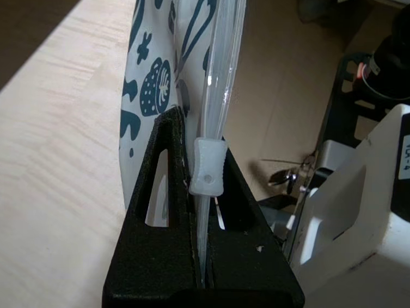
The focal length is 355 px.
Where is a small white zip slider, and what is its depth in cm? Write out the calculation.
Location: (207, 174)
Edges: (205, 195), (211, 138)
Size in the image = √((211 − 205)² + (195 − 138)²) = 57 px
Real size ≈ 1.5 cm
Distance = focal length × real size / size in the image = 355 × 1.5 / 57 = 9.3 cm
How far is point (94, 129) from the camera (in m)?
0.360
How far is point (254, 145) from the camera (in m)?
1.236
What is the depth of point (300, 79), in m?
1.407
